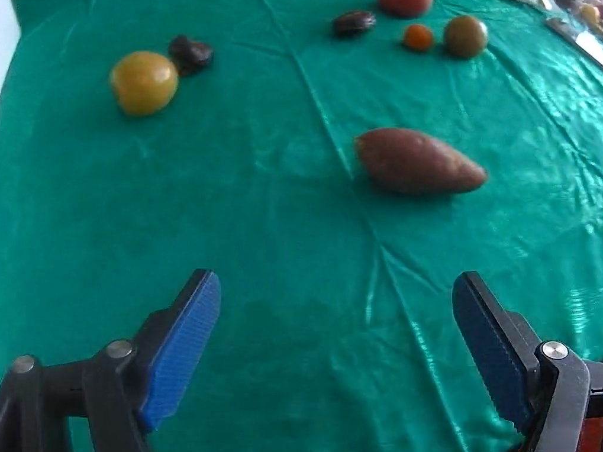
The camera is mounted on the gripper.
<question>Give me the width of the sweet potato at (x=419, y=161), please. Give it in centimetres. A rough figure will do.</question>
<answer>4 cm wide.</answer>
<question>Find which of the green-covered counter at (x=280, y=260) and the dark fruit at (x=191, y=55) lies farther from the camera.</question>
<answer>It would be the dark fruit.</answer>
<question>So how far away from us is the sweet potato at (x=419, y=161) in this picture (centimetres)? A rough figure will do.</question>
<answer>Looks like 21 cm.</answer>
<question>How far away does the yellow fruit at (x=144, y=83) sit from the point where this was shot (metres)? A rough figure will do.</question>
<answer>Estimated at 0.23 m.</answer>
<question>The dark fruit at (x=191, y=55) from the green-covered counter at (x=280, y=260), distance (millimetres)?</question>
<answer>Estimated: 183 mm.</answer>
